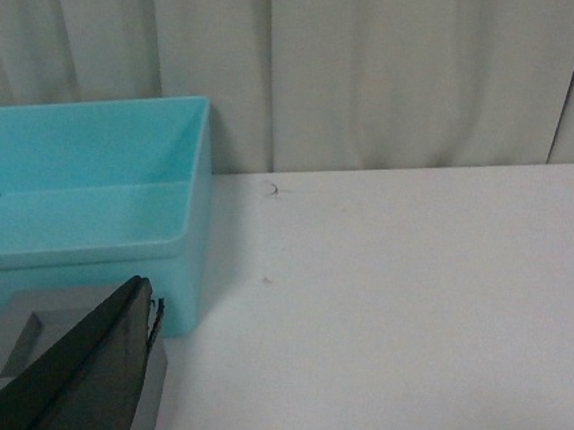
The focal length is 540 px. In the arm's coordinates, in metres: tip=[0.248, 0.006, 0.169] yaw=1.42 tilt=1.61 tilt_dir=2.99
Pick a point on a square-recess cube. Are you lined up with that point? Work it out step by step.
Square-recess cube: at (33, 337)
Spot straight below the gripper: below the picture
Error right in the picture ≈ -0.180 m
Error up in the picture ≈ 0.163 m
Picture right, in the arm's axes = (cos(yaw), sin(yaw)) = (cos(1.42), sin(1.42)) = (0.150, 0.989)
Picture up, in the arm's axes = (-sin(yaw), cos(yaw)) = (-0.989, 0.150)
Move = error right × picture right + error up × picture up = -0.180 × (0.150, 0.989) + 0.163 × (-0.989, 0.150) = (-0.188, -0.154) m
New position = tip + move = (0.248, 0.006) + (-0.188, -0.154) = (0.060, -0.148) m
Length of the move = √((-0.188)² + (-0.154)²) = 0.243 m
Lined up (within 0.02 m)? 0.243 ≥ 0.02, so no
